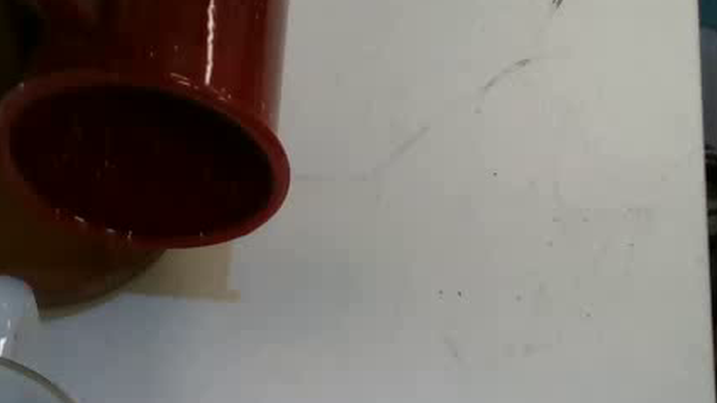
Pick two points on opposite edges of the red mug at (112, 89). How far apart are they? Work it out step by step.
True size ≈ 8.7 cm
Endpoints: (12, 90), (280, 88)
Size in the image = √((280 − 12)² + (90 − 88)²) = 268 px
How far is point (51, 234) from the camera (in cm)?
41.7
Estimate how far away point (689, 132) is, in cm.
46.8
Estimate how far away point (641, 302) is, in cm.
43.3
